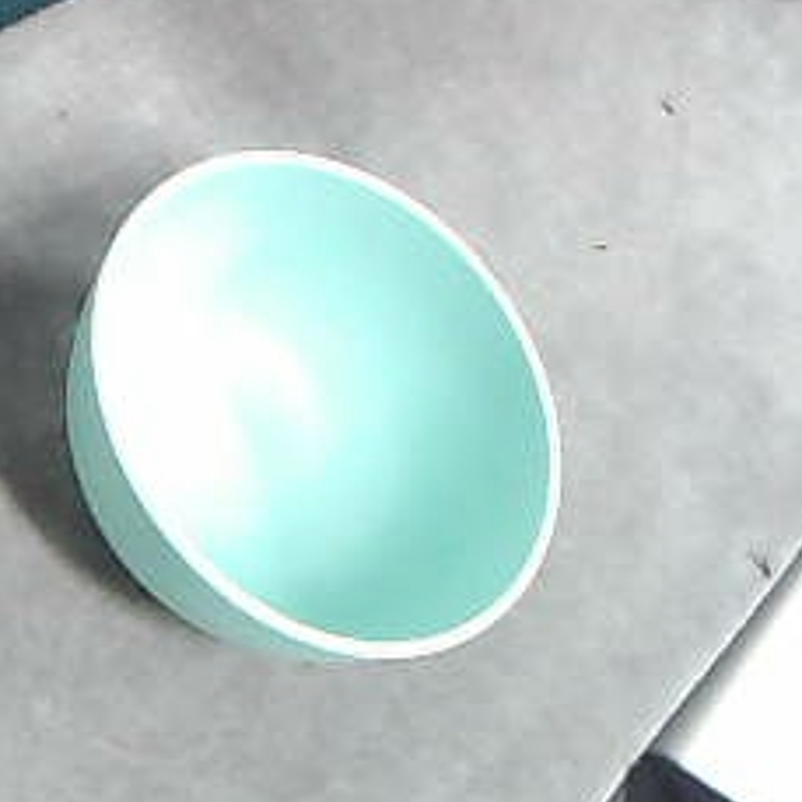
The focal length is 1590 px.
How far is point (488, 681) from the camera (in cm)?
41.2
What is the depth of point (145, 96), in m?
0.433
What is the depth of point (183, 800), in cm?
35.8
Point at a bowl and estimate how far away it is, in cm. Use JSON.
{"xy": [316, 404], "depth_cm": 41.6}
